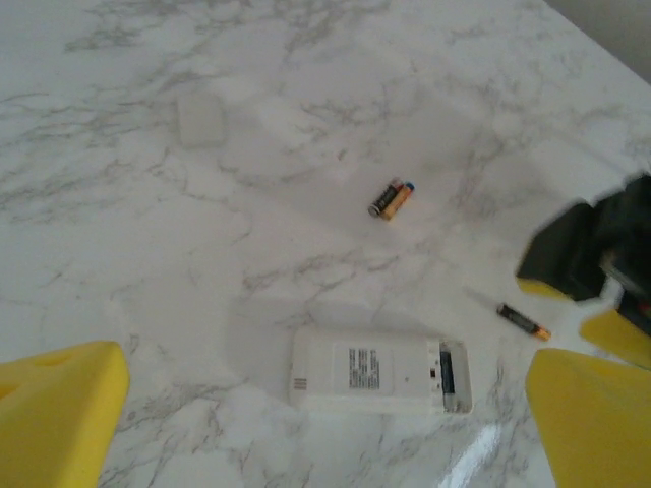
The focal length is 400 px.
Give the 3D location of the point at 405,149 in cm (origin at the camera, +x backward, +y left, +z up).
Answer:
(-37.5, -7.7, 8.7)

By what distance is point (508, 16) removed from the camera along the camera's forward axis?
50.4cm

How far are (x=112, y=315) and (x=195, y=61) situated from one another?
246 mm

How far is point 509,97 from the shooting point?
1.435ft

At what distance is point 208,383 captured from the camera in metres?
0.259

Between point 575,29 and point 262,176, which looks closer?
point 262,176

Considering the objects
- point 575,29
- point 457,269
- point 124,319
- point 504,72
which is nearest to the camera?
point 124,319

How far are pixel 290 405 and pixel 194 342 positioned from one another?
0.077m

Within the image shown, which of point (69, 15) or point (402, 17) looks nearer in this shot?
point (69, 15)

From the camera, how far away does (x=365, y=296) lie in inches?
12.03

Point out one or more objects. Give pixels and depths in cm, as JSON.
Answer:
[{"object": "marble table", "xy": [122, 234], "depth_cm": 29.0}, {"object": "remote control", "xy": [378, 368], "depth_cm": 26.6}]

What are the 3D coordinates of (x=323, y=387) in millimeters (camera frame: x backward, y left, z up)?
(-254, 0, -93)

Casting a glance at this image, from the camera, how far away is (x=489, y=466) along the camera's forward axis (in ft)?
0.885

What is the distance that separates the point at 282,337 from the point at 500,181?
0.256 meters

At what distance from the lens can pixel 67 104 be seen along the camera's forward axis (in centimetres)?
32.7

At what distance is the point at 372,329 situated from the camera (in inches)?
11.57

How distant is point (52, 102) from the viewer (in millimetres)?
325

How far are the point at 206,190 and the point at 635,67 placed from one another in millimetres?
594
